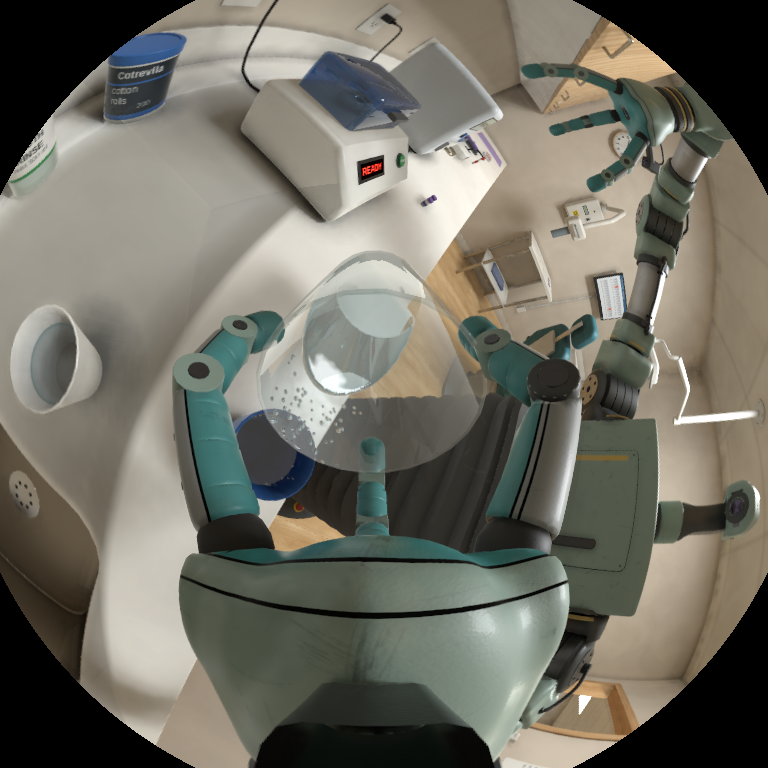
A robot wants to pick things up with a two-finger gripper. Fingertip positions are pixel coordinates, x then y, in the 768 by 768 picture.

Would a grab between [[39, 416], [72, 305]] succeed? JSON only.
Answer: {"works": true}

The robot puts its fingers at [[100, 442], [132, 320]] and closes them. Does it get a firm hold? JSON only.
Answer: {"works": false, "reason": "misses"}

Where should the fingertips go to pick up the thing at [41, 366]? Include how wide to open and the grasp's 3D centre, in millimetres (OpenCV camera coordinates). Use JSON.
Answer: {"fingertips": [[63, 424], [87, 313]], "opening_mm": 88, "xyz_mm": [-238, -12, 89]}

